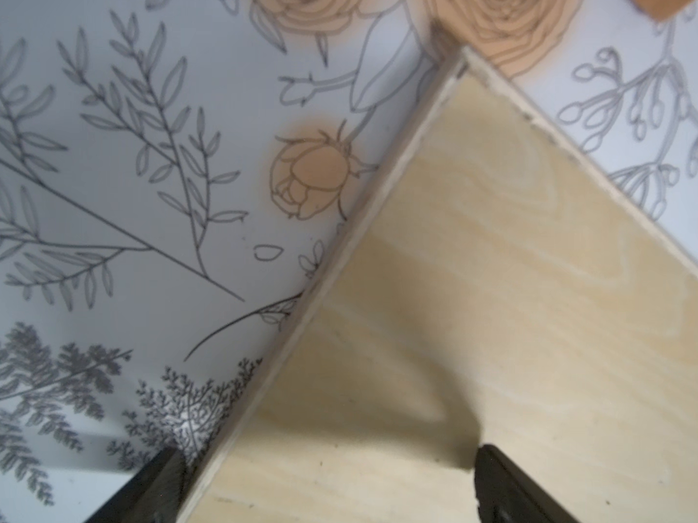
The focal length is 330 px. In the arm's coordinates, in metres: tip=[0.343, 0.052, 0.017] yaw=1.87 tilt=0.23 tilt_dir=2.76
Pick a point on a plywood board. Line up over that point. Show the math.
Plywood board: pixel (507, 315)
Going straight down, the gripper lands at: (323, 450)
Gap right in the image ≈ 0.051 m
Gap up in the image ≈ 0.039 m
Image right, in the arm's axes = (cos(yaw), sin(yaw)) = (cos(1.87), sin(1.87)) = (-0.295, 0.956)
Image up, in the arm's axes = (-sin(yaw), cos(yaw)) = (-0.956, -0.295)
Move = gap right × image right + gap up × image up = 0.051 × (-0.295, 0.956) + 0.039 × (-0.956, -0.295) = (-0.052, 0.037) m
Target = tip + move = (0.343, 0.052) + (-0.052, 0.037) = (0.291, 0.089) m
Length of the move = √((-0.052)² + 0.037²) = 0.064 m
Lined up before moving (within 0.02 m)? 0.064 ≥ 0.02, so no
